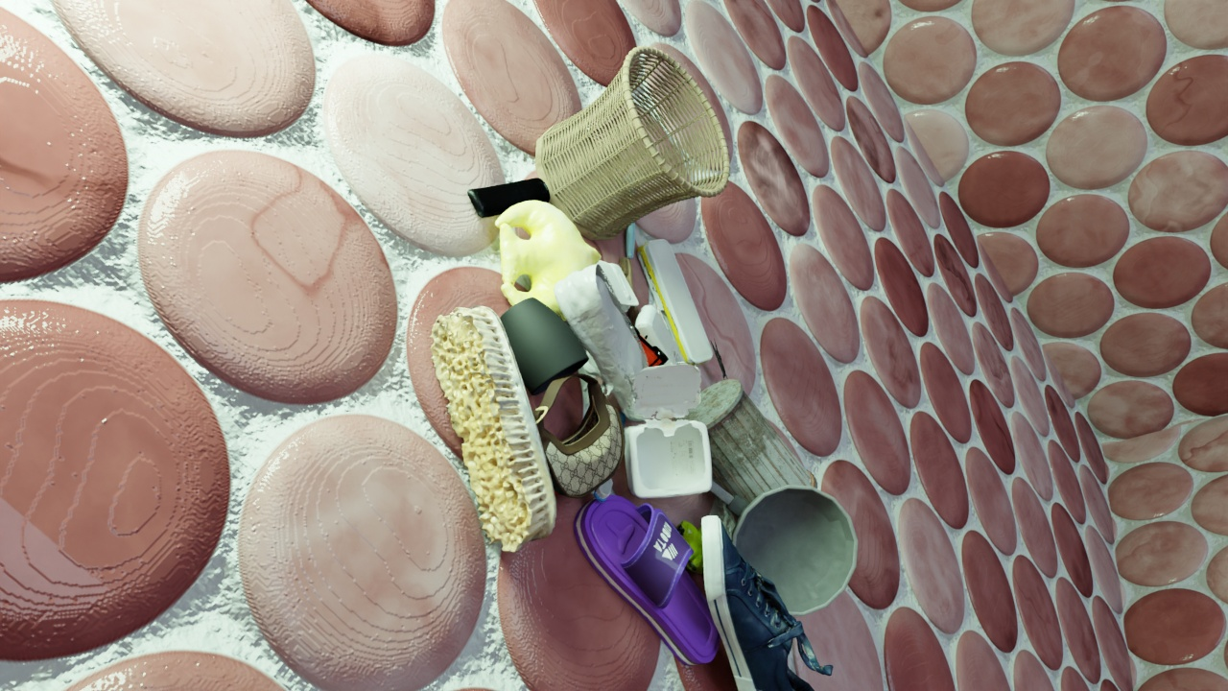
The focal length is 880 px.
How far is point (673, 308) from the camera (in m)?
1.361
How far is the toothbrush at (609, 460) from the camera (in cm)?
113.1
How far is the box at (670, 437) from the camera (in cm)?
113.5
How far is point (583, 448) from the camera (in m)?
1.009
